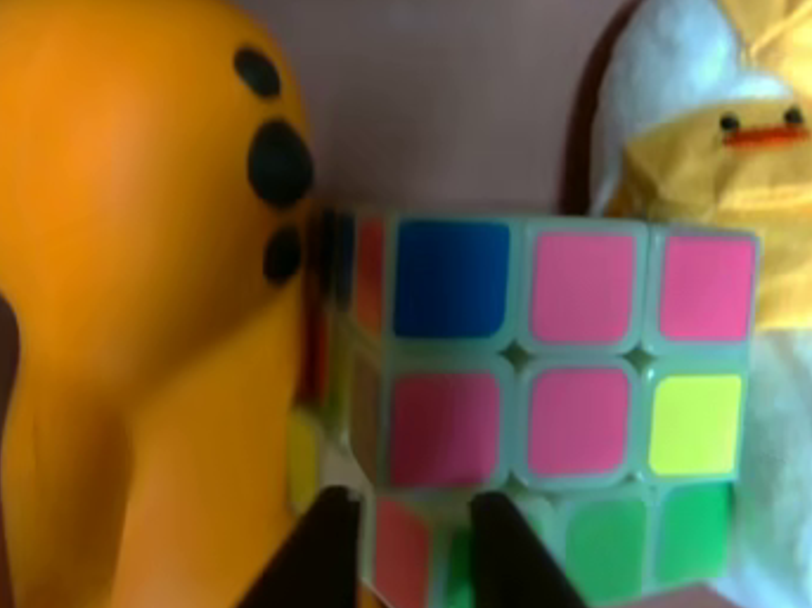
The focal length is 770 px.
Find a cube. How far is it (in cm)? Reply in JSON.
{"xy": [581, 415], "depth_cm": 10.6}
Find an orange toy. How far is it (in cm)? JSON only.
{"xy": [112, 166], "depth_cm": 11.0}
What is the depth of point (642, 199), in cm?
14.2
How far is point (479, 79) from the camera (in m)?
0.168
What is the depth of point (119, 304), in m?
0.112
